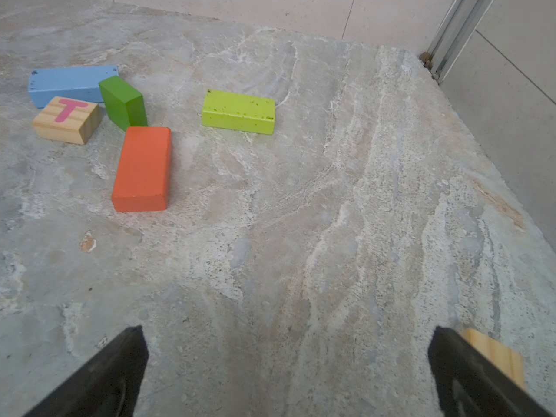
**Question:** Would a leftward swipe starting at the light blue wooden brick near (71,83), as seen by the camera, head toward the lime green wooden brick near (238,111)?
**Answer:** no

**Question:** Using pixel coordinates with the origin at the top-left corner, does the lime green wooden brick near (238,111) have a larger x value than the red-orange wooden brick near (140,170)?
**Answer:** yes

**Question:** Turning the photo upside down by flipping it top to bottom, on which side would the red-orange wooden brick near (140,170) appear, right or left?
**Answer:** left

